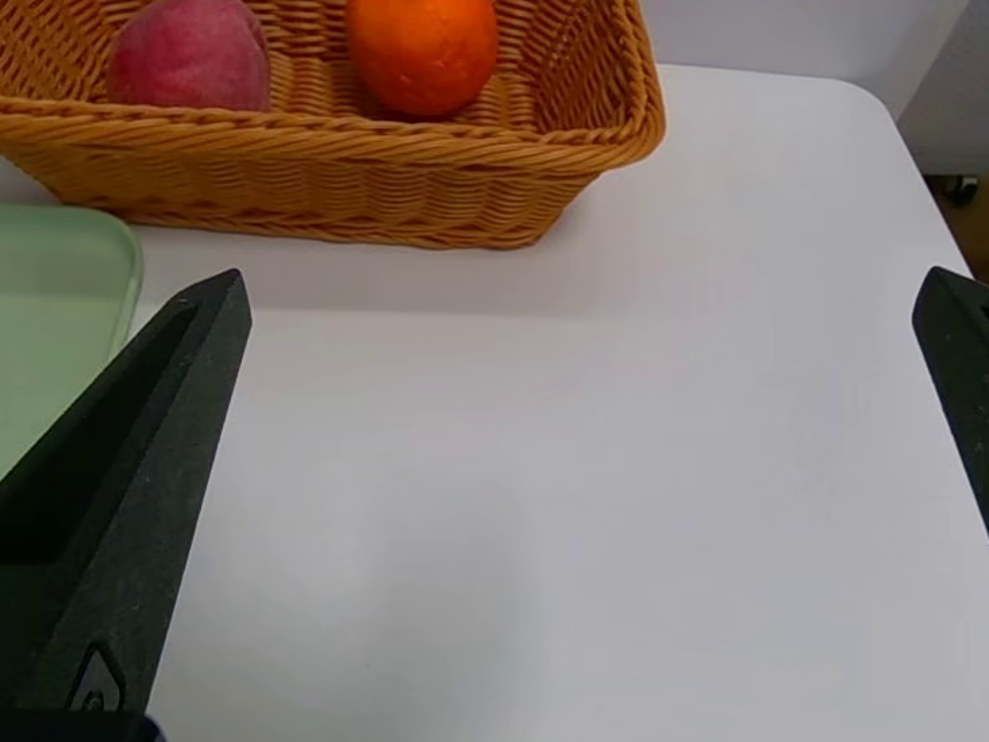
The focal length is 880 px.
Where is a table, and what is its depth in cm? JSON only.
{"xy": [523, 491], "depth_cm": 33.8}
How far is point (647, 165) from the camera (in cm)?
47.4
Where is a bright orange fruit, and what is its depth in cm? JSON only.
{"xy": [422, 31], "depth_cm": 39.5}
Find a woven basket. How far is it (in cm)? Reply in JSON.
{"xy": [279, 168], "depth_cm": 34.5}
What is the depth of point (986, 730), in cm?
29.9
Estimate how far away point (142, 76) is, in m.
0.35
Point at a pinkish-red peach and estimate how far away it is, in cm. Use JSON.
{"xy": [191, 50], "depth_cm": 35.3}
